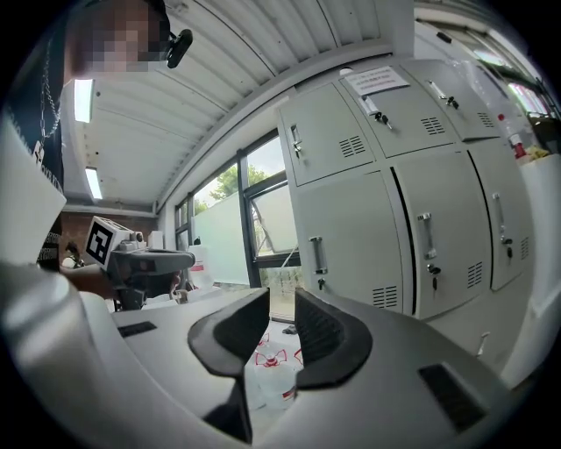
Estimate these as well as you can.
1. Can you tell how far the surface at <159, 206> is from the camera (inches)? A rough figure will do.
about 118 inches
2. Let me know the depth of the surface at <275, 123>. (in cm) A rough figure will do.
about 137 centimeters
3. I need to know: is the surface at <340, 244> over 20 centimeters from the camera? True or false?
true
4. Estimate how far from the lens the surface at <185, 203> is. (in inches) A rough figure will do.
about 110 inches
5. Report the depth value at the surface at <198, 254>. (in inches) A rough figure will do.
about 49 inches
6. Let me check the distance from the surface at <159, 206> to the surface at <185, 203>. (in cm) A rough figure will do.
about 121 centimeters
